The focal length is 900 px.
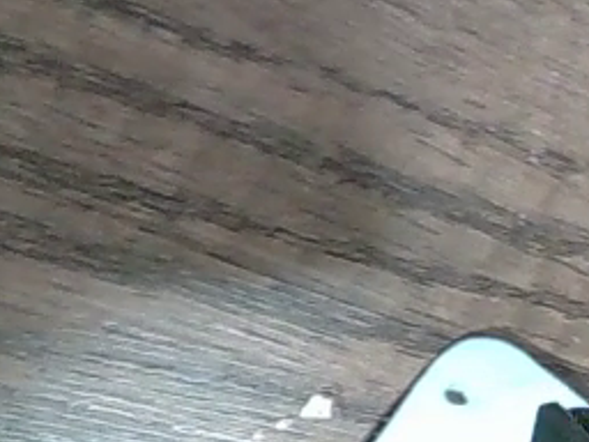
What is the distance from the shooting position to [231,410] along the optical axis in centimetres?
11.4

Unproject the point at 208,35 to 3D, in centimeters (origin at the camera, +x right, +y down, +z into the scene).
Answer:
(-1.0, -2.0, 9.8)

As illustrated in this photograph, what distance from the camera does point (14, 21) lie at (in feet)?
0.291

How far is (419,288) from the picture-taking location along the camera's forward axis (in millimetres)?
121

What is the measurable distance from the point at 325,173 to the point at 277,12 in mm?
21

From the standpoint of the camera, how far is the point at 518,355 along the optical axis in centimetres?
13.1

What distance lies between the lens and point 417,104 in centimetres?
11.2

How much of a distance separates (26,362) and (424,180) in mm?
53

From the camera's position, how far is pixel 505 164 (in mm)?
120

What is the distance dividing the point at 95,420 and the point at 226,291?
22mm

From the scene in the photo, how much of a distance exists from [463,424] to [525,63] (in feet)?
0.165

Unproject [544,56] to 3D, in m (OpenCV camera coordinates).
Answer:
(0.032, -0.021, 0.118)

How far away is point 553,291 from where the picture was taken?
0.131 m

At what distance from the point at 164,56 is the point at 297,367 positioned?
44mm

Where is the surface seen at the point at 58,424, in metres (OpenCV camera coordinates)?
(-0.027, 0.023, 0.105)

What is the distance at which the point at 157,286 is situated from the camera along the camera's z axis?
10.5 centimetres

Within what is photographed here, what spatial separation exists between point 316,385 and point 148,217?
1.31 inches

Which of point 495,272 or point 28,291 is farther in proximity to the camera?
point 495,272

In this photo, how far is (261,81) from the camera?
0.335ft
